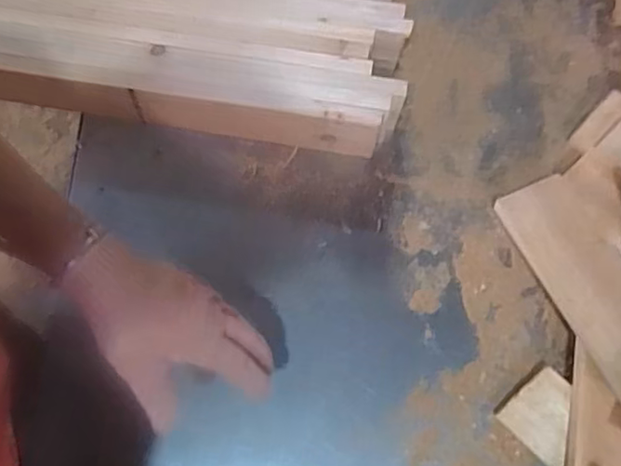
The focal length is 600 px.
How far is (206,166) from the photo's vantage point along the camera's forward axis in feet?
2.193

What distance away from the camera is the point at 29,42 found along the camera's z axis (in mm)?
638

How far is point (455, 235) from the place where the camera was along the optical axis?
0.650m

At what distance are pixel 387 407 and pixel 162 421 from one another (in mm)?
242

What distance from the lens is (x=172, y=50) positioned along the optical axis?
0.638 m

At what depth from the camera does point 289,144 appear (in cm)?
67.3

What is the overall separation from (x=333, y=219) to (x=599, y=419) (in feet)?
1.020

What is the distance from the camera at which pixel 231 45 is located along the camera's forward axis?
0.642 metres

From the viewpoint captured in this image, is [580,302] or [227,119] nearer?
[580,302]

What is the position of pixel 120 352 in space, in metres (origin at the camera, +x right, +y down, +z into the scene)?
(-0.140, 0.087, 0.427)

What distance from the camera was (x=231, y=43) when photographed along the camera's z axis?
643mm

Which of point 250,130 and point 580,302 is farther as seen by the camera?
point 250,130

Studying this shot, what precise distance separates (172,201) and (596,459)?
18.43 inches

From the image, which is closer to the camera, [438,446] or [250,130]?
[438,446]

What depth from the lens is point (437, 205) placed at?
66.1cm

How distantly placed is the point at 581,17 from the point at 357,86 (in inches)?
12.58

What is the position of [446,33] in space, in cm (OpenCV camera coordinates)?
(16.1, -23.9, 74.0)

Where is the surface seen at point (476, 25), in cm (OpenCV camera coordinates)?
(19.8, -24.9, 74.6)

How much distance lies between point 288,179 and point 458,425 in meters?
0.307

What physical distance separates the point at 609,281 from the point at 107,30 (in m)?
0.571

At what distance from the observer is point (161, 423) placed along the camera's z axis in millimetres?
445
